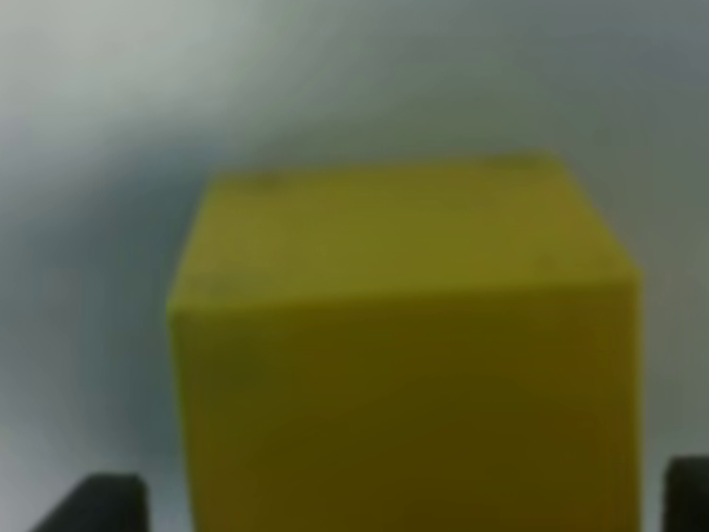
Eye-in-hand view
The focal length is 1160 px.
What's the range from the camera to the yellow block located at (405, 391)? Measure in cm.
~10.0 centimetres.
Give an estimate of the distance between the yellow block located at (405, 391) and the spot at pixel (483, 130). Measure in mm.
~44 millimetres.
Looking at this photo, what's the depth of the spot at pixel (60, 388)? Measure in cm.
~14.2 centimetres.
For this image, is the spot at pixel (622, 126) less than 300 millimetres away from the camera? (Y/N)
Y.
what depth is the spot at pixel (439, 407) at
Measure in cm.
~10.0 centimetres.
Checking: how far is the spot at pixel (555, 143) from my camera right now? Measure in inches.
~5.3 inches.
